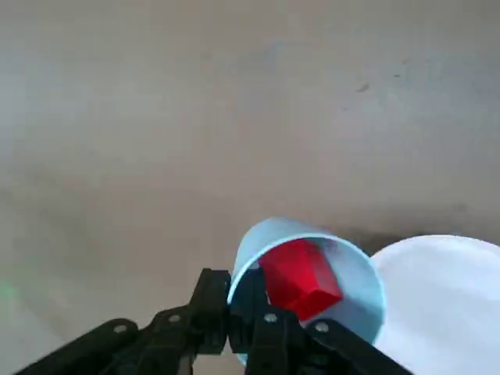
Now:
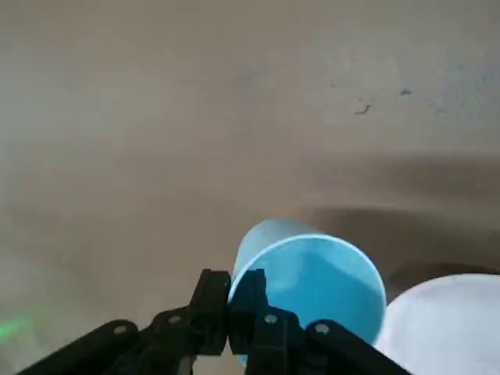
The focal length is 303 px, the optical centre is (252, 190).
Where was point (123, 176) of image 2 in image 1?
[135, 137]
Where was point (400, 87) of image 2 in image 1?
[397, 69]
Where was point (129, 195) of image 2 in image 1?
[137, 155]
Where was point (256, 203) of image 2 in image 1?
[257, 167]
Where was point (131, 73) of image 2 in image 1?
[159, 42]
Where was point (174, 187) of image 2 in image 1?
[182, 150]
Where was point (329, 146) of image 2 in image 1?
[329, 118]
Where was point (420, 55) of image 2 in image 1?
[417, 43]
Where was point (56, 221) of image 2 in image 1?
[60, 178]
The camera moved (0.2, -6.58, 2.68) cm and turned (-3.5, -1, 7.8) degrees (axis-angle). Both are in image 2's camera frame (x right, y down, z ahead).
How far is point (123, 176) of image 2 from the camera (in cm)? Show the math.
In image 1: (135, 137)
Lens distortion: small
With the camera's turn undone = (135, 137) rotated by (3.5, 1, -7.8) degrees = (132, 134)
Shift in y = 134 − 176 = -42 px
Pixels from centre = 134 − 190 = -56 px
Depth = (focal length × move down − pixels from centre × move ahead) ÷ shift = (303 × (-6.58) − (-56) × 2.68) ÷ (-42) = (-1993.74 − (-150.08)) ÷ (-42) = -1843.66 ÷ (-42) = 43.9 cm
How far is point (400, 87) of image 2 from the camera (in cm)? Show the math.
In image 1: (397, 69)
Lens distortion: small
With the camera's turn undone = (397, 69) rotated by (3.5, 1, -7.8) degrees = (388, 26)
Shift in y = 26 − 87 = -61 px
Pixels from centre = 26 − 190 = -164 px
Depth = (focal length × move down − pixels from centre × move ahead) ÷ shift = (303 × (-6.58) − (-164) × 2.68) ÷ (-61) = (-1993.74 − (-439.52)) ÷ (-61) = -1554.22 ÷ (-61) = 25.5 cm
